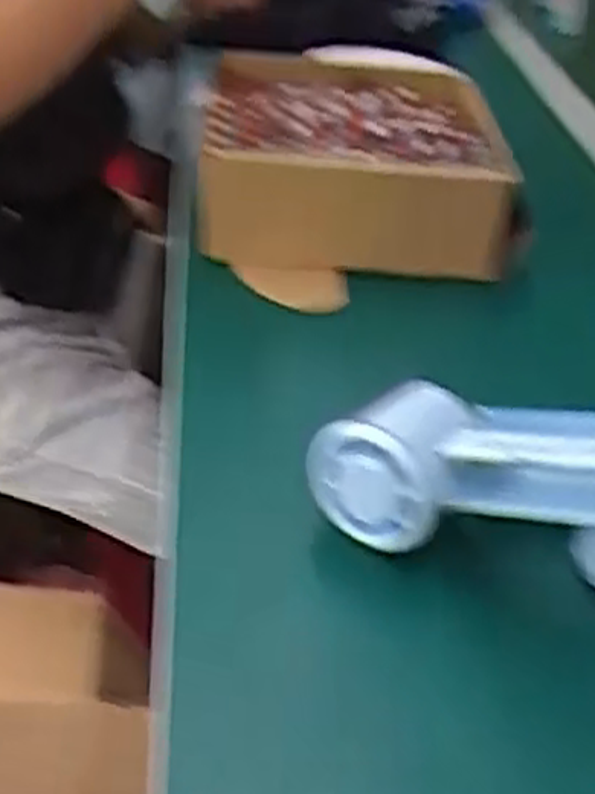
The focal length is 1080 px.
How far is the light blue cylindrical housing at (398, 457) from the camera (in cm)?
47.7
